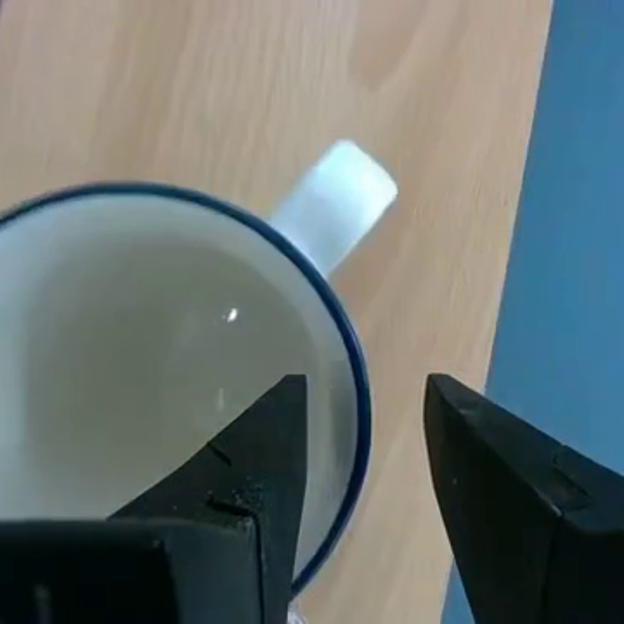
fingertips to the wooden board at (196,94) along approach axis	0.122 metres
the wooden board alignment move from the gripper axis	left: 0.058 metres and up: 0.058 metres
